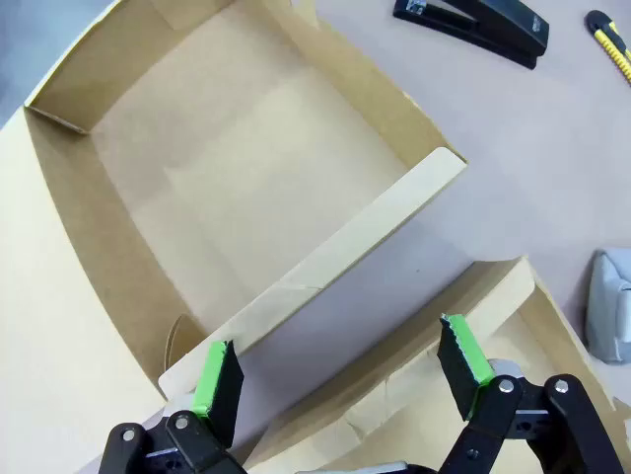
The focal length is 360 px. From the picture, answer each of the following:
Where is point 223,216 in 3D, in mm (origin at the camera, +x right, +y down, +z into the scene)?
(-64, -18, 244)

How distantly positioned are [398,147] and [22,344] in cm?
26.9

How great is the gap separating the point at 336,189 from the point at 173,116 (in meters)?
0.142

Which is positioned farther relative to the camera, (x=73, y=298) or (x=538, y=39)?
(x=538, y=39)

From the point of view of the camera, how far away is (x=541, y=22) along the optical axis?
0.671ft

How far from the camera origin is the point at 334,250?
146 mm

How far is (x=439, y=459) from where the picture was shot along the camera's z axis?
216 mm

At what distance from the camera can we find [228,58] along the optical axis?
0.834ft

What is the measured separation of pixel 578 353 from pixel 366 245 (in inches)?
5.63

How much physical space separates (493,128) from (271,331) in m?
0.207

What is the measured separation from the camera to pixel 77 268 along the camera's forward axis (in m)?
0.169

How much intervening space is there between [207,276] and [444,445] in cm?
20.9

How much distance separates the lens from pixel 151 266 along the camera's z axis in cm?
23.8

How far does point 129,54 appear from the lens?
0.228 m

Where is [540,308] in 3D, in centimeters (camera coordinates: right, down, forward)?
(13.0, 3.8, 17.6)

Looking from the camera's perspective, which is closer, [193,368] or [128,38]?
[193,368]

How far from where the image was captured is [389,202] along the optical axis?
0.147 m

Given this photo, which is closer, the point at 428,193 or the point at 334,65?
the point at 428,193

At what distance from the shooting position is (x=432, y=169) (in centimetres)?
14.9

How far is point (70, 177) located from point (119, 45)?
0.345ft

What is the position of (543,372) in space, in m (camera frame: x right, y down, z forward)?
(0.164, 0.094, 0.209)
